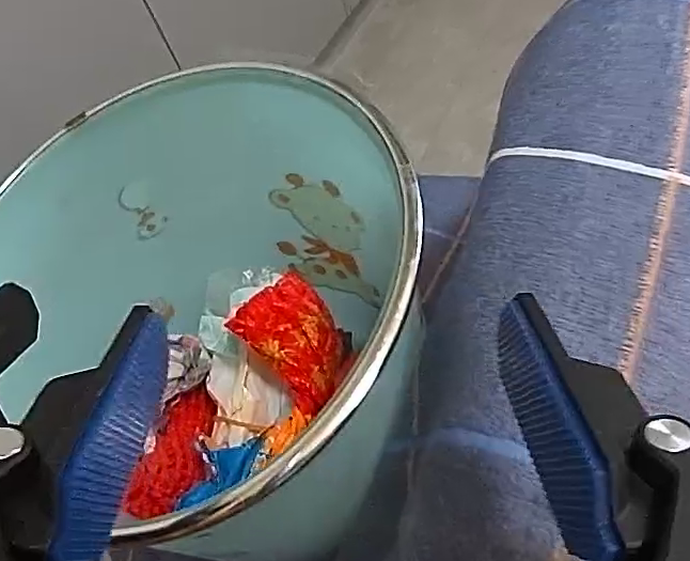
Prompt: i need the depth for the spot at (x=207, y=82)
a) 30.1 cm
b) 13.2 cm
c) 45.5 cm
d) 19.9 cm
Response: a

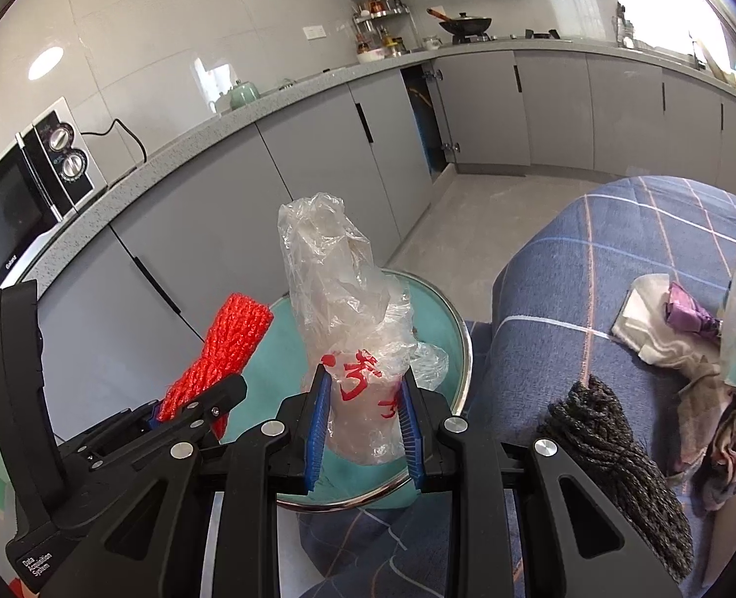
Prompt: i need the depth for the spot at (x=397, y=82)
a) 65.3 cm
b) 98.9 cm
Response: b

